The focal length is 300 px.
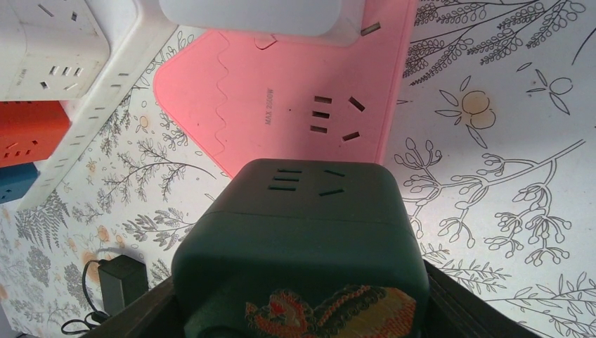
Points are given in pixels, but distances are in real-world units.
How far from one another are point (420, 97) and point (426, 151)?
2.6 cm

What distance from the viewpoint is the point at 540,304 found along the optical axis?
0.455 ft

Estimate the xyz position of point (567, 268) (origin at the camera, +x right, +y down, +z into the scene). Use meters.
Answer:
(0.117, 0.042, 0.130)

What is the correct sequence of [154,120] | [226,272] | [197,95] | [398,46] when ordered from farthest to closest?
[154,120] → [197,95] → [398,46] → [226,272]

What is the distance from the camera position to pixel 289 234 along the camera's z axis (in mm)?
68

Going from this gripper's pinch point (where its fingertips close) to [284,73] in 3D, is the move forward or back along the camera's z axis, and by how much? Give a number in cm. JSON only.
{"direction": "forward", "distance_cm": 3.0}

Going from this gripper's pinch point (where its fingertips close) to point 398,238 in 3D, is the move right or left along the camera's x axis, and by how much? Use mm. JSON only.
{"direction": "right", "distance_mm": 21}

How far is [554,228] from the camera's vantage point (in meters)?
0.129

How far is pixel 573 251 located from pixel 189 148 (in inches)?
8.73

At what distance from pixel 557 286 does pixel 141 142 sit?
0.900ft

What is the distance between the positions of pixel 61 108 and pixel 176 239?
0.427 ft

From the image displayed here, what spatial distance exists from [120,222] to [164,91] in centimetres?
19.5

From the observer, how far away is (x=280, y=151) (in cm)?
13.3

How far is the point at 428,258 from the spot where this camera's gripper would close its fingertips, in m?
0.091

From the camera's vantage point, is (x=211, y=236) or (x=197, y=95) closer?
(x=211, y=236)

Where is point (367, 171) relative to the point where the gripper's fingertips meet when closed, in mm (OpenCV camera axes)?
(21, -34, 8)

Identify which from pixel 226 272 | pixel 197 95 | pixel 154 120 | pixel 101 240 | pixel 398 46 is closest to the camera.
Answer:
pixel 226 272

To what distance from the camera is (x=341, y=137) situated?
126 mm

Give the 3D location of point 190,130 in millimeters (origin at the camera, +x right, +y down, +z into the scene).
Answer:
(-51, -19, 142)

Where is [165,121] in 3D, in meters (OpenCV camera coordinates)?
(-0.099, -0.037, 0.221)

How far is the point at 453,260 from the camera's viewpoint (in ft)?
0.498

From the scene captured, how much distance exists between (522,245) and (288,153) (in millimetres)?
114

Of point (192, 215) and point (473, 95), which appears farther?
point (192, 215)

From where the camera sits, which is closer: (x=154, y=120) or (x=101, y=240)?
(x=154, y=120)

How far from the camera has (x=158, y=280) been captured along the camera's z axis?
0.278 metres

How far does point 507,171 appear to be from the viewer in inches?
5.18

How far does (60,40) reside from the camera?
0.520ft
